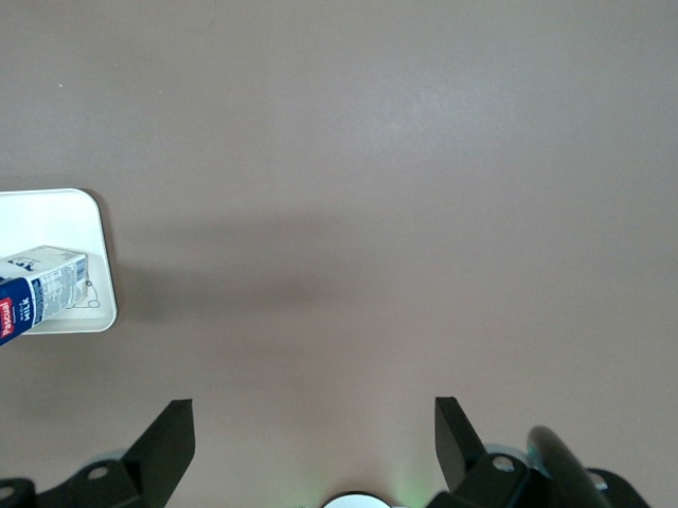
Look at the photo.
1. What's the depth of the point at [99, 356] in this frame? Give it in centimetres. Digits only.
64.9
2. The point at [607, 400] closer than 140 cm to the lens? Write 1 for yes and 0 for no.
1
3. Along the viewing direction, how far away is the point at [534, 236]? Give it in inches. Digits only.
23.0
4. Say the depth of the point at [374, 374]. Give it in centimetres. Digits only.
64.0
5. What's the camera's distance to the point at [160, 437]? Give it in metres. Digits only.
0.122
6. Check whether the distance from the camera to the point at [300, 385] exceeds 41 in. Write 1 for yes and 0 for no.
0
